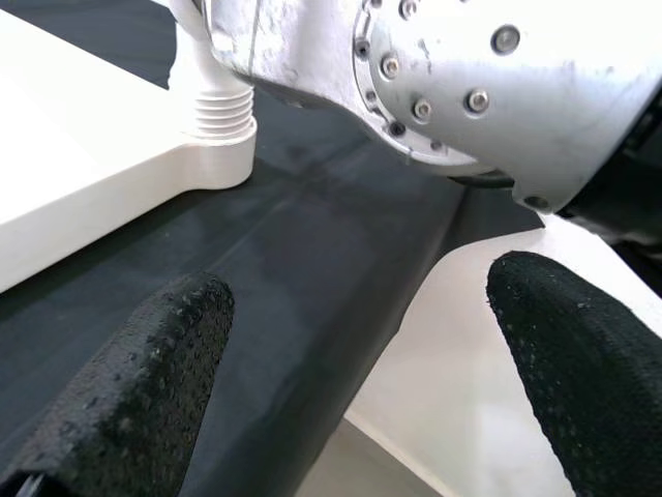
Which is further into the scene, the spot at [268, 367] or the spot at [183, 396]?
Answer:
Of the spot at [268, 367] and the spot at [183, 396], the more distant from the viewpoint is the spot at [268, 367].
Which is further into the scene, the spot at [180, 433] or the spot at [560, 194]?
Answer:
Of the spot at [180, 433] and the spot at [560, 194], the more distant from the viewpoint is the spot at [560, 194].
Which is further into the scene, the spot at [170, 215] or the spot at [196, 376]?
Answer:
Of the spot at [170, 215] and the spot at [196, 376], the more distant from the viewpoint is the spot at [170, 215].
